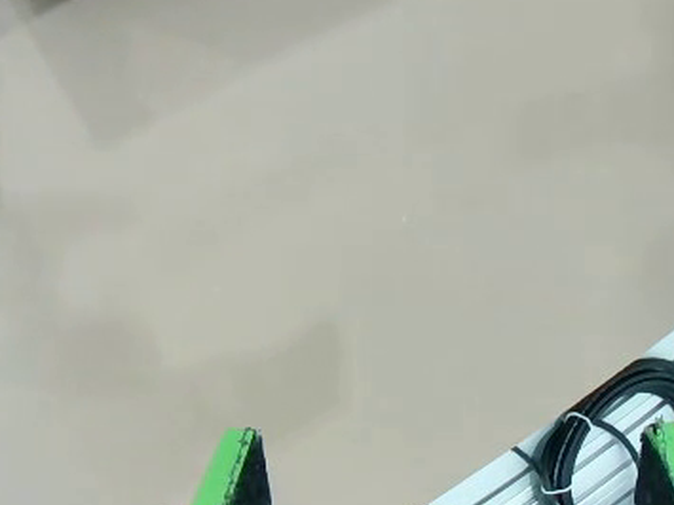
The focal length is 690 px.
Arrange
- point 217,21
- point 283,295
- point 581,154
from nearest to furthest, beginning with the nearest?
point 217,21, point 283,295, point 581,154

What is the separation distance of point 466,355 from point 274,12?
0.630 ft

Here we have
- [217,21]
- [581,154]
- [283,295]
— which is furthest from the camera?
[581,154]

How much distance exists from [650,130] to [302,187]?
0.643 feet

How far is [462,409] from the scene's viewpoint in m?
0.345

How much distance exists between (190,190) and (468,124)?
0.136 m

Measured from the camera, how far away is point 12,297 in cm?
29.1

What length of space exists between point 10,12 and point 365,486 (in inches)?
11.28

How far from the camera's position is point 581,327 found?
1.163 ft

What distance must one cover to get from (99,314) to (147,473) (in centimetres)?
8.1

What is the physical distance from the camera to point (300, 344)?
32.3 centimetres

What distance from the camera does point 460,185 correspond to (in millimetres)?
329

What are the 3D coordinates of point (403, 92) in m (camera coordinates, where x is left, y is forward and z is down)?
(-0.030, 0.317, -0.076)

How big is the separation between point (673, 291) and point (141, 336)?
0.957 ft

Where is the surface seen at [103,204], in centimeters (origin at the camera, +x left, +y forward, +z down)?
(10.5, 29.5, -2.1)

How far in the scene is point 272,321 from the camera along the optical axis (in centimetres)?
31.8

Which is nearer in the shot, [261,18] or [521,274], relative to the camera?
[261,18]

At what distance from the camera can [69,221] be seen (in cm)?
29.3

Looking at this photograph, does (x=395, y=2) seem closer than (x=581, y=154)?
Yes

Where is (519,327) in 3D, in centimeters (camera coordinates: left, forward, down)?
(-9.4, 34.6, 3.9)

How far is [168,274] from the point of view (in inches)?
12.01

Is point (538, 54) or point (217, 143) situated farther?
point (538, 54)

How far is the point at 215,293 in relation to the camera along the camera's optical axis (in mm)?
311
